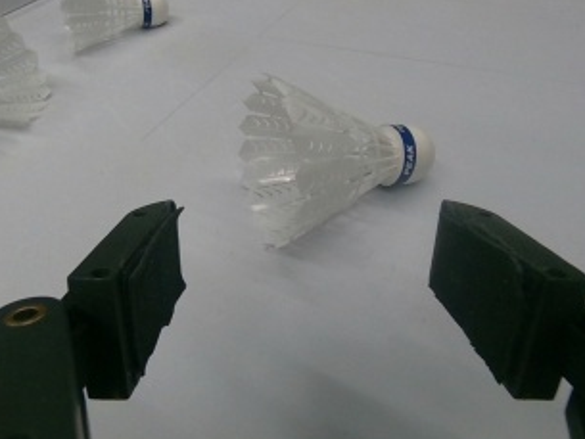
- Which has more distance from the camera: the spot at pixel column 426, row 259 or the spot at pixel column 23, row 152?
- The spot at pixel column 23, row 152 is further.
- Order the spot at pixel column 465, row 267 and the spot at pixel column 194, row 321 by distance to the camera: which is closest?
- The spot at pixel column 465, row 267 sits closer.
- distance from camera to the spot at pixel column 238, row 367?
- Approximately 13.4cm.
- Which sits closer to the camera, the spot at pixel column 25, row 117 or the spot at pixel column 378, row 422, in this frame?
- The spot at pixel column 378, row 422 is closest.
